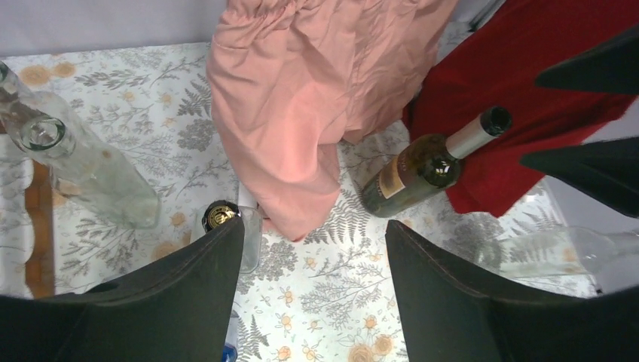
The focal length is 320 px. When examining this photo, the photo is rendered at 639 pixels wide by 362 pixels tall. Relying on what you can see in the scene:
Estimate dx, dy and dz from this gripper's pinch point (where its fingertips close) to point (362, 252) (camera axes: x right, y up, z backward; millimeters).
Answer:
(70, -94, -390)

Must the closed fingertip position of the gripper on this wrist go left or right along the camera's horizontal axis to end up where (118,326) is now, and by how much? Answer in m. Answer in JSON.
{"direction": "left", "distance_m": 0.033}

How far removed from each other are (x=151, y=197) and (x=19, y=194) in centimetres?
19.8

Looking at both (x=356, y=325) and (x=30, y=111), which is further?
(x=356, y=325)

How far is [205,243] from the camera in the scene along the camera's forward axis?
109 millimetres

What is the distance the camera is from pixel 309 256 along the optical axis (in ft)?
1.696

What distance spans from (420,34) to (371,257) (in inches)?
14.14

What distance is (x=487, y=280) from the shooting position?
7.9 cm

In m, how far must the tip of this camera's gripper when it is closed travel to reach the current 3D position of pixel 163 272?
0.076

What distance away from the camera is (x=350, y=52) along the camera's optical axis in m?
0.278

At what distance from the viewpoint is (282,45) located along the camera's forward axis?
7.79 inches

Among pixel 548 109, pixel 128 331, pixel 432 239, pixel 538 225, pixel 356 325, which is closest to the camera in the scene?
pixel 128 331

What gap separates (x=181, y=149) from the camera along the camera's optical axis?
0.522m

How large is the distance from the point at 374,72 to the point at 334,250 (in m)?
0.280

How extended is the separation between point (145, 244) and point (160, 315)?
1.496 ft

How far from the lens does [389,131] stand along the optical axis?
0.625 metres

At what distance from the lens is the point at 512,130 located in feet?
1.200

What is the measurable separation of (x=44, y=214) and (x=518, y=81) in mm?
643

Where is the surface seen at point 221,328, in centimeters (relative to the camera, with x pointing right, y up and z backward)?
(-3.6, -5.2, -11.5)

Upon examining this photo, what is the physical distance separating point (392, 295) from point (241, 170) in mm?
351

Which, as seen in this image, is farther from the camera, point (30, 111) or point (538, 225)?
point (538, 225)

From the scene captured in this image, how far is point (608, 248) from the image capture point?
1.279 feet

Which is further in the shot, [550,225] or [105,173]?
[550,225]

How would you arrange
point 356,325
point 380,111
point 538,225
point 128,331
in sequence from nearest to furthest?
1. point 128,331
2. point 356,325
3. point 380,111
4. point 538,225

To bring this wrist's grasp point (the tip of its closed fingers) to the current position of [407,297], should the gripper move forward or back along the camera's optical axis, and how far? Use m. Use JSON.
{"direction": "back", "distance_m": 0.036}

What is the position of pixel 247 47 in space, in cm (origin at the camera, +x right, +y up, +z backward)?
(-4.1, 7.5, -17.8)

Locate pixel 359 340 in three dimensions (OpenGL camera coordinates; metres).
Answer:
(0.058, -0.239, -0.494)
